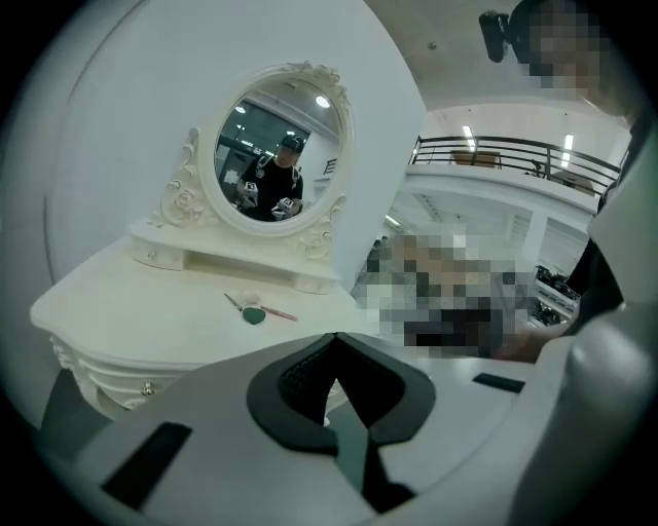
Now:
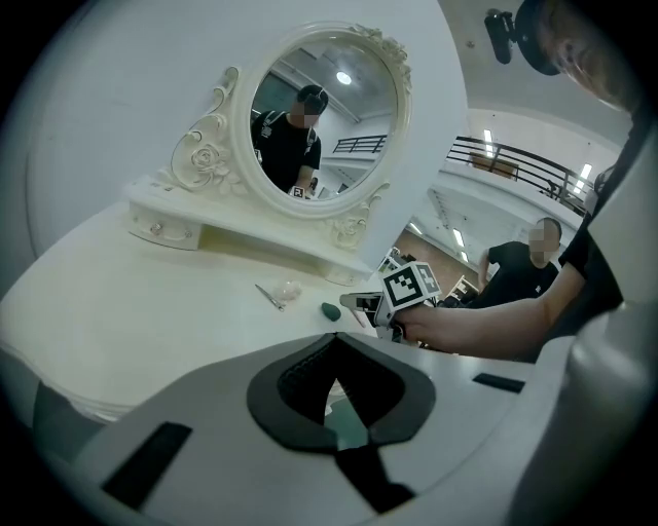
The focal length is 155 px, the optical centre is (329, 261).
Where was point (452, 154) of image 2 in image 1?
[434, 156]
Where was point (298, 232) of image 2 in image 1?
[267, 250]
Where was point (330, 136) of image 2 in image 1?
[319, 159]
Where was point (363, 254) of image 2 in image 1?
[337, 264]
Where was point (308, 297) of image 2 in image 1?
[272, 303]
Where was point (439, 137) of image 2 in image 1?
[395, 142]
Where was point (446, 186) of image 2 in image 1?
[431, 188]
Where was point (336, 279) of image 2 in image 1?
[306, 289]
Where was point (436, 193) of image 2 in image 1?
[425, 197]
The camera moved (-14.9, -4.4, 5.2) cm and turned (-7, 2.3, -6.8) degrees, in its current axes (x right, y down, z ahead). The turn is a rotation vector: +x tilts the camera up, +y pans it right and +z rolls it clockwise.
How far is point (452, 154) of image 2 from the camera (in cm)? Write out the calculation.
In image 1: (434, 156)
Lens distortion: too large to triangulate
Estimated depth ≈ 230.9 cm
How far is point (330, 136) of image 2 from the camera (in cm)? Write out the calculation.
In image 1: (319, 159)
Lens distortion: too large to triangulate
Estimated depth ≈ 416.5 cm
